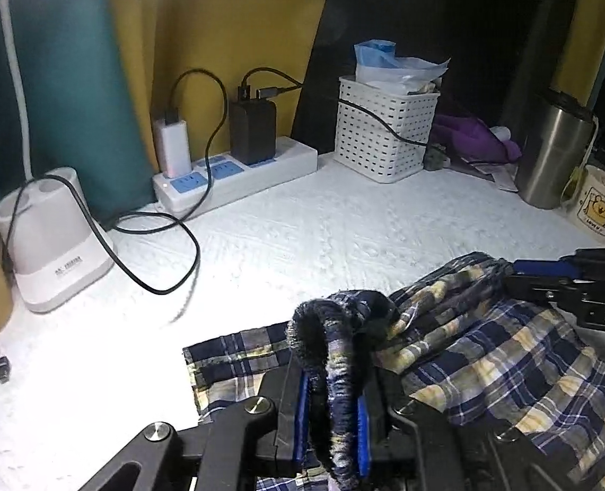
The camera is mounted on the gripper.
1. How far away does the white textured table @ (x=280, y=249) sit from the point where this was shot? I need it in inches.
11.2 inches.
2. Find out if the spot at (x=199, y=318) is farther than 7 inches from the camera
Yes.
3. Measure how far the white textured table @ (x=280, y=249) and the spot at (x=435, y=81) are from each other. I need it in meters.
0.276 meters.
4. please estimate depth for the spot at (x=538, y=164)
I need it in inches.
13.7 inches.
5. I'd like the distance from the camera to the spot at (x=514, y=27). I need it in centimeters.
50.5 centimeters.
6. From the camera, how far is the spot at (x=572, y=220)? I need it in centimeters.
35.8 centimeters.
